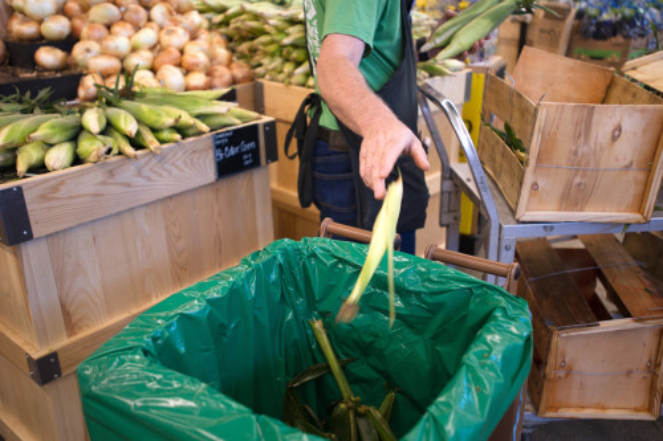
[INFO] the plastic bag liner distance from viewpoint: 1.26 meters
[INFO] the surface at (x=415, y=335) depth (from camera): 1.22 meters
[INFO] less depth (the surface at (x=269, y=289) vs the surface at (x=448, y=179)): the surface at (x=269, y=289)
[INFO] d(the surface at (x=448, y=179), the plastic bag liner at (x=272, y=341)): 0.60 meters
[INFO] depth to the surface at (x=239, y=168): 1.64 meters
